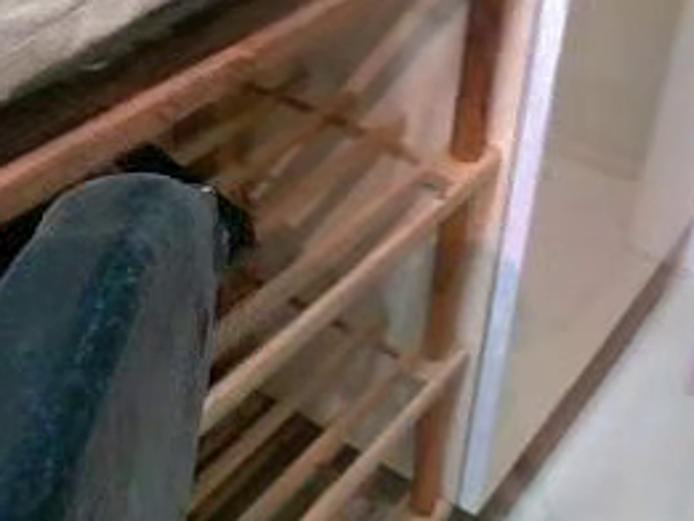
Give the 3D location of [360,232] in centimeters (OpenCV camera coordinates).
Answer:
(0.9, -1.9, 67.8)

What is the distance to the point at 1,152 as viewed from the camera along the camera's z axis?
381mm

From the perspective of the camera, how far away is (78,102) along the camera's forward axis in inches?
15.92

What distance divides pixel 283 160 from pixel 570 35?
0.215 m

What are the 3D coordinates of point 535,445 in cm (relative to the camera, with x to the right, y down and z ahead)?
(19.3, 18.5, 111.1)

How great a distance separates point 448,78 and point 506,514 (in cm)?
51.0

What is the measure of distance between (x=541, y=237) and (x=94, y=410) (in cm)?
75.1

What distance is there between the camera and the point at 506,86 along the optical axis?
694 millimetres

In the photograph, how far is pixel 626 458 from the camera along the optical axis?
109.4 cm

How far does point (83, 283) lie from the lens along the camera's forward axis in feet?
0.243

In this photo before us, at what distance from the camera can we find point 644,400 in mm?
1149

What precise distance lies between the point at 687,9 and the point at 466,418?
38.6 centimetres

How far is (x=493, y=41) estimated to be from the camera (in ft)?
2.185

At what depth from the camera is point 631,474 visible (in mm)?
1081

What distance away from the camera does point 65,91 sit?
0.406m

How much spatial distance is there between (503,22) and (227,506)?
15.67 inches

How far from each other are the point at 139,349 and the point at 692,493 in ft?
3.520

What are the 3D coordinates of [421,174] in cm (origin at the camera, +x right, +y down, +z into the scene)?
(5.1, -5.9, 71.8)
